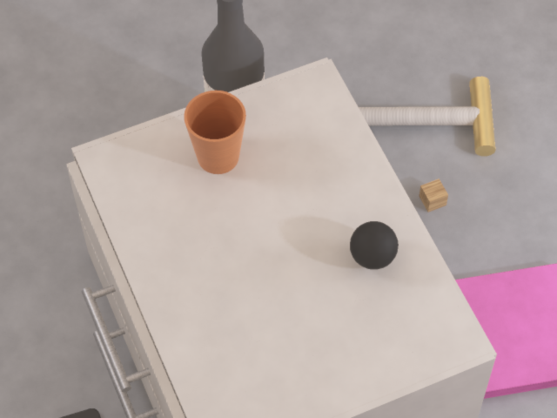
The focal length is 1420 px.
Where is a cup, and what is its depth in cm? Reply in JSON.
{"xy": [216, 124], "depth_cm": 158.7}
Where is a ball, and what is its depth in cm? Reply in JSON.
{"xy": [373, 245], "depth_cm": 148.5}
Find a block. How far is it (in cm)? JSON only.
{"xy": [433, 195], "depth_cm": 180.4}
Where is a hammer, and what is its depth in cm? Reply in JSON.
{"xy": [446, 116], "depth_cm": 187.0}
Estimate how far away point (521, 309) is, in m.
1.73
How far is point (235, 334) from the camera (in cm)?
148.7
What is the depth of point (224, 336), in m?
1.49
